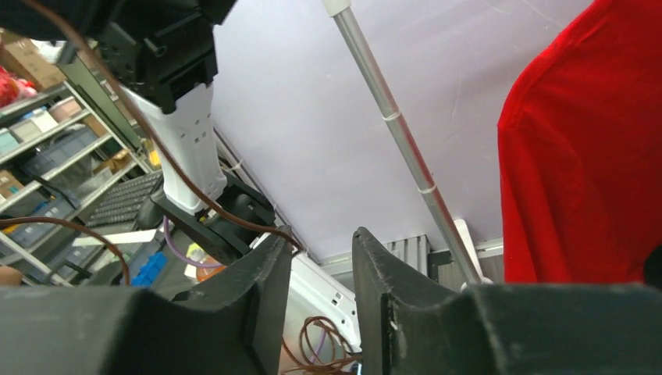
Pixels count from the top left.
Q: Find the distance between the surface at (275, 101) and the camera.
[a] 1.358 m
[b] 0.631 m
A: [b]
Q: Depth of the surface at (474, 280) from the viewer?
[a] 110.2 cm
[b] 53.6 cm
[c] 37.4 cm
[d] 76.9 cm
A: [b]
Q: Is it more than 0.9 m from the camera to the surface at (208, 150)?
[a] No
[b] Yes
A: [a]
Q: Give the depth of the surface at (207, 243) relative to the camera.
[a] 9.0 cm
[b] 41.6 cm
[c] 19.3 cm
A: [b]
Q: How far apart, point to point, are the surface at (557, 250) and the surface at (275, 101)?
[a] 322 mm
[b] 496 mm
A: [b]
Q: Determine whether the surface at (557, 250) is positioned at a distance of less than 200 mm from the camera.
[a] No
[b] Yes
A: [a]
